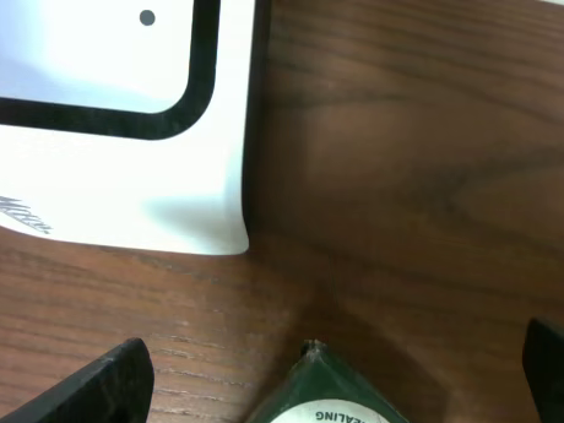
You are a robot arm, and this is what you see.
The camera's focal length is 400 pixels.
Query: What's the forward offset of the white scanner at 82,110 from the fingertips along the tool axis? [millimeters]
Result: 26 mm.
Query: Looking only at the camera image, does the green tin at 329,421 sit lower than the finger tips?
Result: Yes.
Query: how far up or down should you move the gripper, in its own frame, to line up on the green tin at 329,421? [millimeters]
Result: Down 36 mm.
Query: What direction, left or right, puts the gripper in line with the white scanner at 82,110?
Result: Left.
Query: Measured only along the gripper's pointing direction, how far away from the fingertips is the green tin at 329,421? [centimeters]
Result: 1.4 cm.
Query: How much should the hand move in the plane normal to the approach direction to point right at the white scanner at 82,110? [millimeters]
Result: Left 59 mm / up 55 mm.
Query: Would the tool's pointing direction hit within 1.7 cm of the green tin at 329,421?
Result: No.
